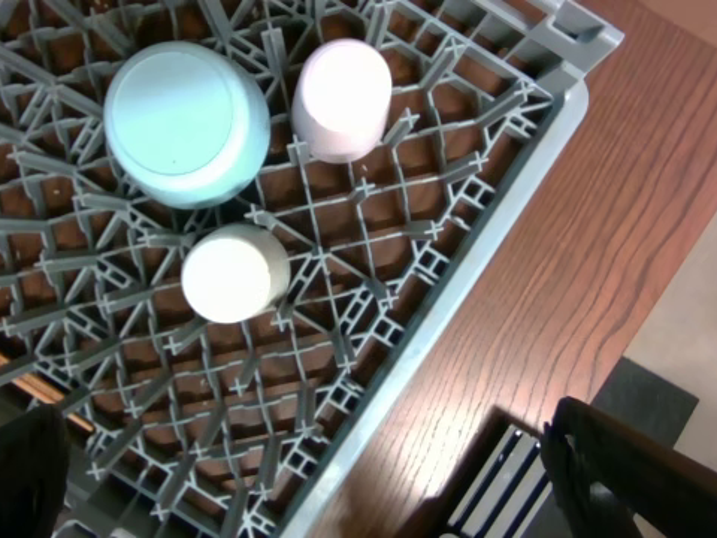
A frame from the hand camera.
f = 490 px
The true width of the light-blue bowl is 11.2 cm.
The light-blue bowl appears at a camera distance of 31.8 cm.
